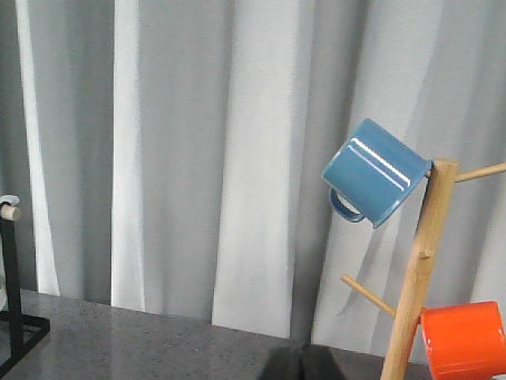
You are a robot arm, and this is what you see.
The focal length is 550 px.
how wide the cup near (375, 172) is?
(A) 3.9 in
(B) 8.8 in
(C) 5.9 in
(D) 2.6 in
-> (D) 2.6 in
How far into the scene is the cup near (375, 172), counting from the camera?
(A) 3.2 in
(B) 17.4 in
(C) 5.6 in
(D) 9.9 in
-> (B) 17.4 in
